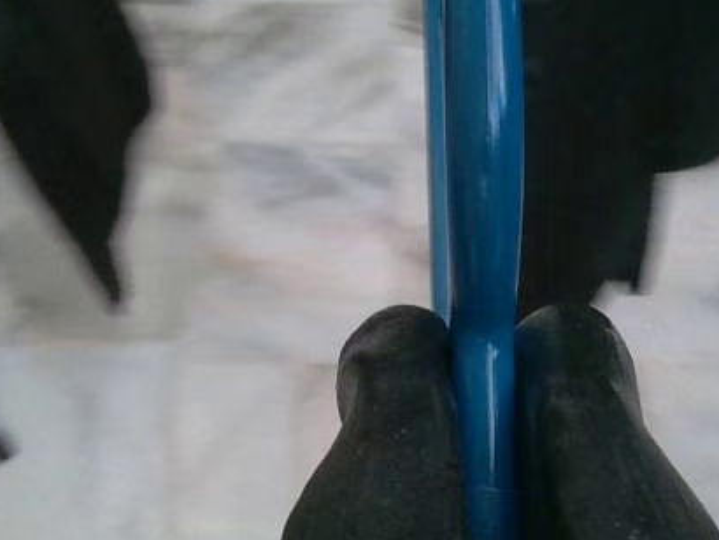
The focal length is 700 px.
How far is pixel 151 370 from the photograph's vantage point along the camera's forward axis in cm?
87.1

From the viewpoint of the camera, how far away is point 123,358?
2.886 ft

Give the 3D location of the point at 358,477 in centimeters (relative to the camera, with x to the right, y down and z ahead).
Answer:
(0.0, 1.9, 6.3)

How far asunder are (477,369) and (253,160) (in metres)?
0.97

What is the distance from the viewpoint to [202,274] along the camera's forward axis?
3.064ft

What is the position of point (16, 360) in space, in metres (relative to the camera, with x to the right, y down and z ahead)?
(-0.418, 0.112, 0.885)

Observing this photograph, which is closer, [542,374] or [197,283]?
[542,374]

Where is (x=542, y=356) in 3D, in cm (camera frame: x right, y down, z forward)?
(2.1, 1.0, 8.0)

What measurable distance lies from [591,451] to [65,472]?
86.6cm

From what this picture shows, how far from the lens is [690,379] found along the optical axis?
2.715 ft

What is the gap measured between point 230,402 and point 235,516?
135 mm

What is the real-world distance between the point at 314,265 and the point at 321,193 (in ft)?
0.38

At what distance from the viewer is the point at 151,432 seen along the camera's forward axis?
83.6cm

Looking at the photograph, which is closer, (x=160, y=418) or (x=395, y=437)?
(x=395, y=437)

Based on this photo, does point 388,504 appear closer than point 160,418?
Yes

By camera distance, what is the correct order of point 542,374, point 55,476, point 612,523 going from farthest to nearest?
point 55,476, point 542,374, point 612,523

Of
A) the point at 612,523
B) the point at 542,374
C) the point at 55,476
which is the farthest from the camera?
the point at 55,476

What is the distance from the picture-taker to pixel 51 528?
794 millimetres

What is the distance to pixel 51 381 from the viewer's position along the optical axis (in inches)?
34.26

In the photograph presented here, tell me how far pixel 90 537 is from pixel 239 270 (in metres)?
0.36

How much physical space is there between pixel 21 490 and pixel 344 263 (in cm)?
46.4

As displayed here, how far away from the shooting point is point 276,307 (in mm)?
904

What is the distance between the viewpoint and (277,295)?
91.2cm
